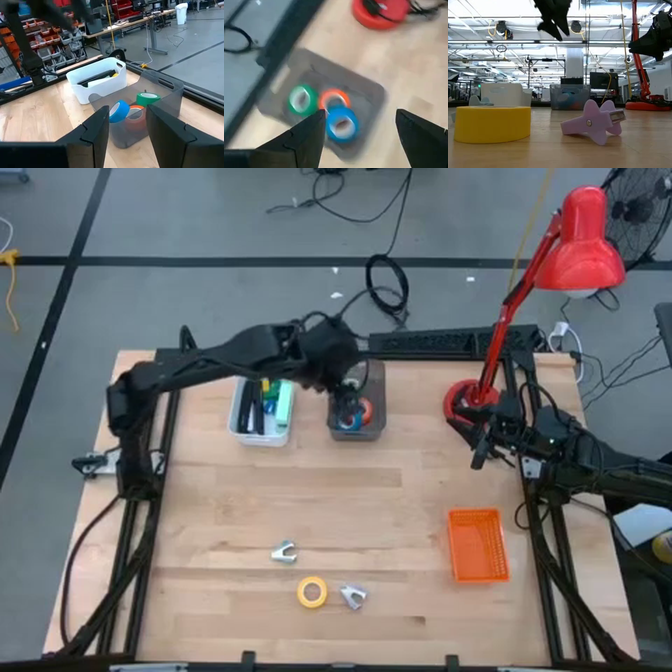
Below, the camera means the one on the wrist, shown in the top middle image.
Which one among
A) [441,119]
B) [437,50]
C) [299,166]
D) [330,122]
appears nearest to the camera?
[299,166]

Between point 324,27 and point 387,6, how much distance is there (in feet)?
0.530

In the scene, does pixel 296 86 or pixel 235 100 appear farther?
pixel 235 100

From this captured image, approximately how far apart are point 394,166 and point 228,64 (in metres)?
1.316

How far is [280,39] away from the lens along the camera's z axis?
0.400 metres

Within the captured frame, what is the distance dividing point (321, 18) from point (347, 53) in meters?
0.118

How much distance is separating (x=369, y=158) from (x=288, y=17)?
0.386m

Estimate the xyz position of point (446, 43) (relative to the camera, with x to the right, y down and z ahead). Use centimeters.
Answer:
(26.7, -9.8, 37.6)

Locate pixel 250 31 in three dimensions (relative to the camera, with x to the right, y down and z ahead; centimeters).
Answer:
(-66.7, -40.7, 130.9)

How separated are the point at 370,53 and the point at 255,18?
1285 millimetres

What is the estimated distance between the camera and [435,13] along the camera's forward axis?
0.396m

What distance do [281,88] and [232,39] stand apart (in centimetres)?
117.1

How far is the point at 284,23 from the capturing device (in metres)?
0.422

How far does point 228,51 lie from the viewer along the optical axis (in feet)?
4.106

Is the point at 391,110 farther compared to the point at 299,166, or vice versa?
the point at 391,110

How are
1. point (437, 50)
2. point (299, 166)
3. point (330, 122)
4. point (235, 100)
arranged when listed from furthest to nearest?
point (235, 100) → point (437, 50) → point (330, 122) → point (299, 166)

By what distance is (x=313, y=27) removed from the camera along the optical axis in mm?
415

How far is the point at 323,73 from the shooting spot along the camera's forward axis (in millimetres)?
376

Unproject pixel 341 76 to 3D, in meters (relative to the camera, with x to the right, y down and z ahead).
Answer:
(0.012, -0.016, 0.370)

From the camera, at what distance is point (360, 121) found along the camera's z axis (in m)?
0.339

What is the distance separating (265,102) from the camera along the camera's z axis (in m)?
0.365

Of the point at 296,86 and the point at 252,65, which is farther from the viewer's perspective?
the point at 252,65

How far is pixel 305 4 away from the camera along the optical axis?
42.7 centimetres
